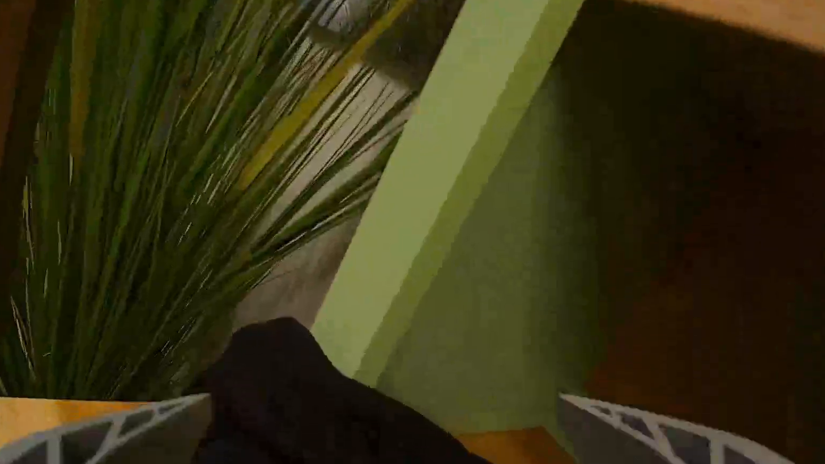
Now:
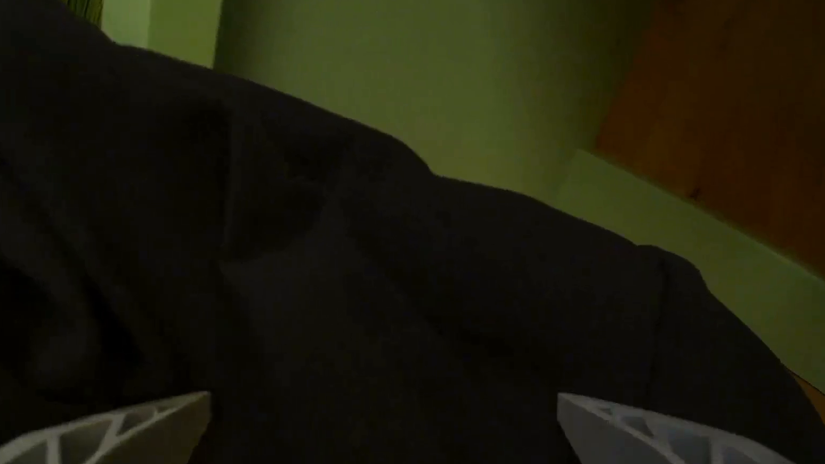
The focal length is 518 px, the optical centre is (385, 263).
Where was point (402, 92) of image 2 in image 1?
[460, 363]
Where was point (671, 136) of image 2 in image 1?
[638, 394]
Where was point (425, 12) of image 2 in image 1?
[483, 325]
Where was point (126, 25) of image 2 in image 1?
[334, 353]
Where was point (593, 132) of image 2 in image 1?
[585, 376]
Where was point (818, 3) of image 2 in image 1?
[757, 331]
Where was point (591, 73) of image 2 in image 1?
[588, 344]
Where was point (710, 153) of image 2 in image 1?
hidden
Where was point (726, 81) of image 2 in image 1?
[683, 367]
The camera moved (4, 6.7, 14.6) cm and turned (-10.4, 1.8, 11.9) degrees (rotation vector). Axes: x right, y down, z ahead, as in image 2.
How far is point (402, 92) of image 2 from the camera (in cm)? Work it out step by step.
In image 1: (460, 363)
Lens distortion: small
With the camera's turn undone = (460, 363) rotated by (10.4, -1.8, -11.9) degrees = (451, 253)
Shift in y = 253 - 92 = 161 px
Pixels from centre = 253 - 263 = -10 px
Depth = (focal length · move down - pixels from centre · move ahead) / shift = (518 · 6.7 - (-10) · 14.6) / 161 = (3470.6 - (-146)) / 161 = 3616.6 / 161 = 22.5 cm
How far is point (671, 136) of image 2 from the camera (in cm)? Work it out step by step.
In image 1: (638, 394)
Lens distortion: too large to triangulate
Depth ≈ 31.3 cm
